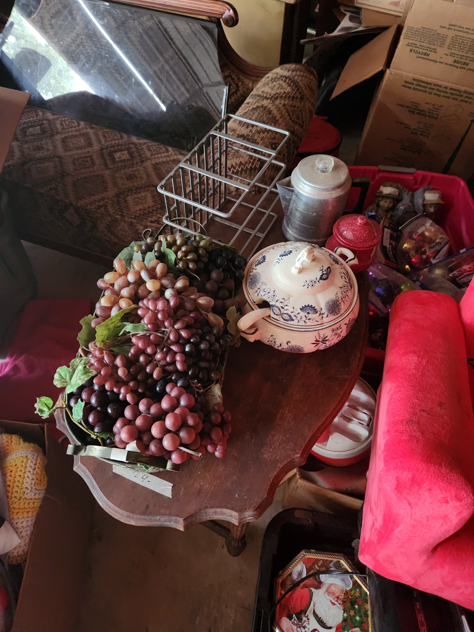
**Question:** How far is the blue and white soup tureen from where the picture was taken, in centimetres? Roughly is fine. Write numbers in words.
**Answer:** ninety centimetres

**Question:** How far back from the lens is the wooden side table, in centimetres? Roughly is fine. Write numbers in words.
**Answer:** eighty-eight centimetres

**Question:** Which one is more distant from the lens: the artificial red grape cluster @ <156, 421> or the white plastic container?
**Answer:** the white plastic container

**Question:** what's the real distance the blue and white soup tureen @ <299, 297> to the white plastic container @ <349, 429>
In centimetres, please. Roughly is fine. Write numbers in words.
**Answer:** fifty-eight centimetres

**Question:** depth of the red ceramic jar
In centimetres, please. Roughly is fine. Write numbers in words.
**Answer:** one hundred four centimetres

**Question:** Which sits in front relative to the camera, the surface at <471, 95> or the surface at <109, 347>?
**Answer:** the surface at <109, 347>

